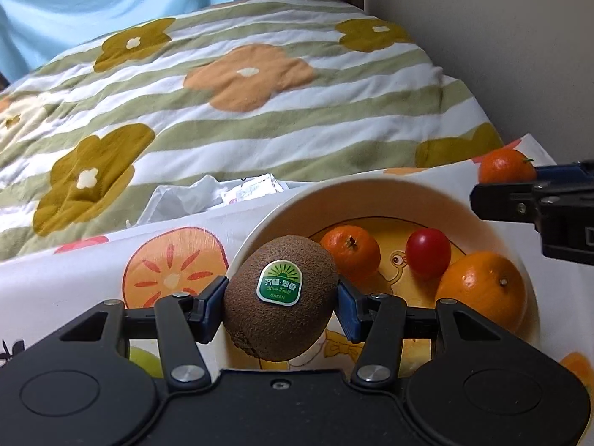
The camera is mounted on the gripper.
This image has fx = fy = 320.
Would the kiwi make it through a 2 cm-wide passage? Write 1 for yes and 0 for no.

0

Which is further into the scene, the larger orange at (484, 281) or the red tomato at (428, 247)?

Looks like the red tomato.

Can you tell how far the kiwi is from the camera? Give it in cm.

Looks like 11.6 cm.

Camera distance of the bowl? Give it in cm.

I'd estimate 21.6 cm.

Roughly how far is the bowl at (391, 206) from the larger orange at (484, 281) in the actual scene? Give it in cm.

Straight line: 9.0 cm.

